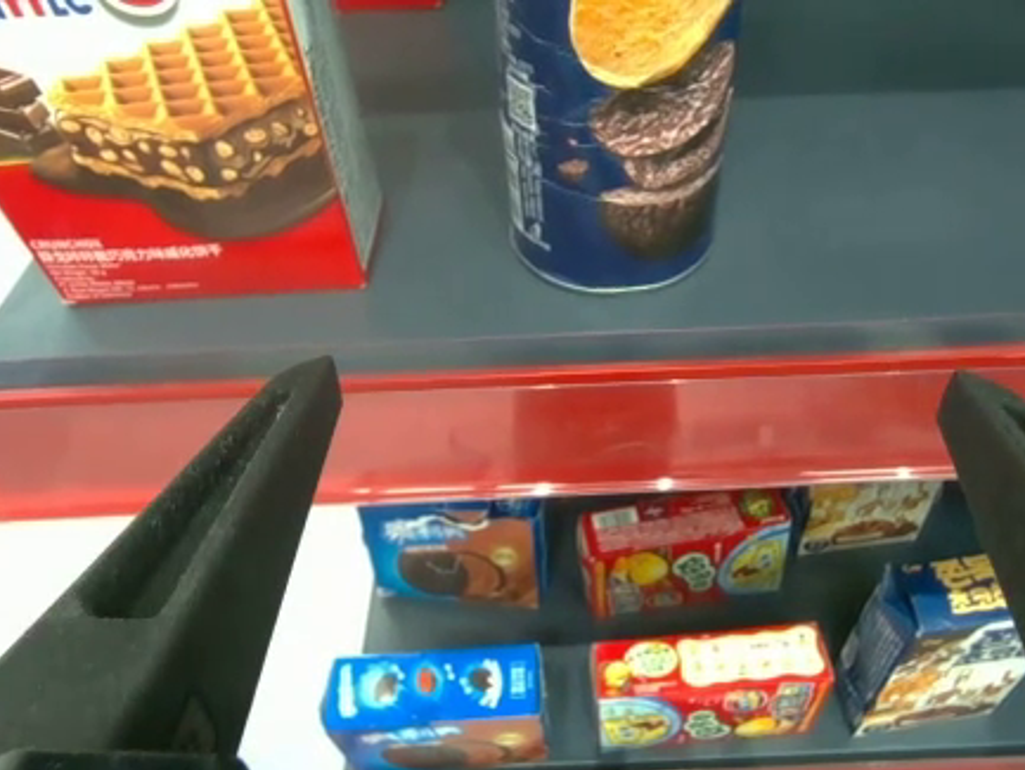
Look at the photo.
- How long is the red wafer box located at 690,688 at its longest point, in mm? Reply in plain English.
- Estimated 144 mm.
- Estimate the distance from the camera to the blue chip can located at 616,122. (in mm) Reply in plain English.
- Depth: 193 mm.
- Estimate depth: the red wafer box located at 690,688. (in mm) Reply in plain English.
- 471 mm, roughly.
